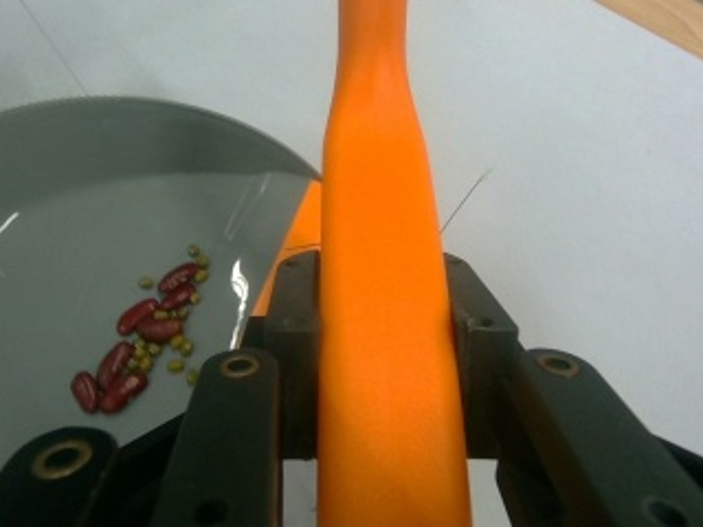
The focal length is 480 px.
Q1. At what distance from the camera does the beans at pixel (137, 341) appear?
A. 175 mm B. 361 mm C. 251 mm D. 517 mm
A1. A. 175 mm

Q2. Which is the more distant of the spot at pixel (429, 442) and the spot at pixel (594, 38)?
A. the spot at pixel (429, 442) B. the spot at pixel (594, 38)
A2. B. the spot at pixel (594, 38)

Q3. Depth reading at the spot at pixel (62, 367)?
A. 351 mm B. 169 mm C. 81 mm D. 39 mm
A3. B. 169 mm

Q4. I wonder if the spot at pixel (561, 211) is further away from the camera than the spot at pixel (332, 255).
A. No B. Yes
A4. B. Yes

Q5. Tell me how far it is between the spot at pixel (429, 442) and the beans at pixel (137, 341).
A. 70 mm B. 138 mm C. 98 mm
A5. B. 138 mm

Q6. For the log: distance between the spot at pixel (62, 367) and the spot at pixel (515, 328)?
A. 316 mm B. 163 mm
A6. B. 163 mm

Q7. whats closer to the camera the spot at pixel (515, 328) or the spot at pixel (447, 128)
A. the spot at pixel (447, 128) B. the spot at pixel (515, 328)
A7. B. the spot at pixel (515, 328)

